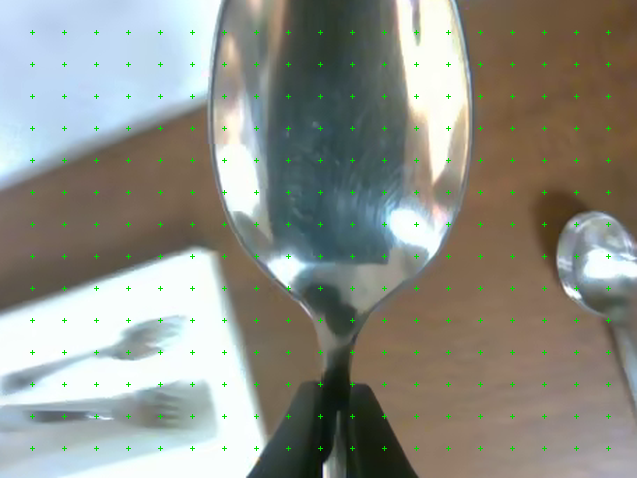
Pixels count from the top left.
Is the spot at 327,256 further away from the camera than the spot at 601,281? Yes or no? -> no
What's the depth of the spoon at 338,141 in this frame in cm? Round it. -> 8
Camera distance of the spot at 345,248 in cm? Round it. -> 8
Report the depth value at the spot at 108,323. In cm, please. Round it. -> 35
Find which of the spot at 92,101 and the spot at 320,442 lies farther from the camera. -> spot at 92,101
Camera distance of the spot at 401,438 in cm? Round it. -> 30
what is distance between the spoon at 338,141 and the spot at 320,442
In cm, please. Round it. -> 5
